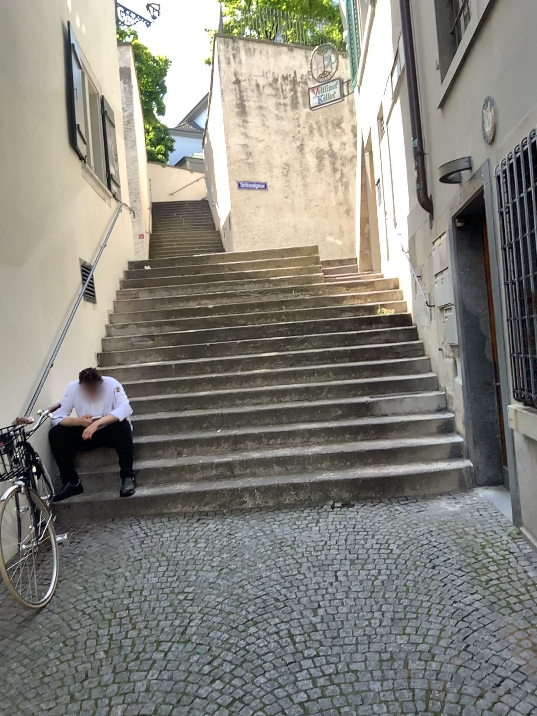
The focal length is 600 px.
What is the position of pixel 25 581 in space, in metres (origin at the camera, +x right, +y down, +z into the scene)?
(-1.45, 1.34, 3.53)

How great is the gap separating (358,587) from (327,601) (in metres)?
0.21

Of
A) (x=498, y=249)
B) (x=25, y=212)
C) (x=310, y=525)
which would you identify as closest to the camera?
(x=498, y=249)

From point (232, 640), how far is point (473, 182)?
10.1 feet

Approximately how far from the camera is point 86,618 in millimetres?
3141

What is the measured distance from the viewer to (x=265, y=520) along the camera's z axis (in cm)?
438

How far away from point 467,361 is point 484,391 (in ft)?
0.94

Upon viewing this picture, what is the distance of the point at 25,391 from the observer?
15.3 ft

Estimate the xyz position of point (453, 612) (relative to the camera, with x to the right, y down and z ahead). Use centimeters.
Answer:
(88, 124, 288)

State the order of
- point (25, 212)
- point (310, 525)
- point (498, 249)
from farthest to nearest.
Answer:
point (25, 212) > point (310, 525) > point (498, 249)

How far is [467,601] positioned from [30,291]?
3848 millimetres

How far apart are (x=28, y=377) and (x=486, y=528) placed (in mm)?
3544

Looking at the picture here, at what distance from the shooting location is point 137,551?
397cm

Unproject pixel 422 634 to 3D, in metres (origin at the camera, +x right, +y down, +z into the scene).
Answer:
(0.70, 1.27, 2.72)

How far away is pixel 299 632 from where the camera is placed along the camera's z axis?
9.37 feet

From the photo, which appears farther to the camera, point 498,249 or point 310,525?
point 310,525

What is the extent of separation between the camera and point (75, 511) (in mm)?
4723

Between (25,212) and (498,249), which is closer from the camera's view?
(498,249)

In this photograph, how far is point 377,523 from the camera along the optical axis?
13.5ft

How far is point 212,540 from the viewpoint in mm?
4082

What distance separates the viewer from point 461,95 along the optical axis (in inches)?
159

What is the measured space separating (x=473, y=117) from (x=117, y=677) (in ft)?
12.2

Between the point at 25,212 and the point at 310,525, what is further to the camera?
the point at 25,212
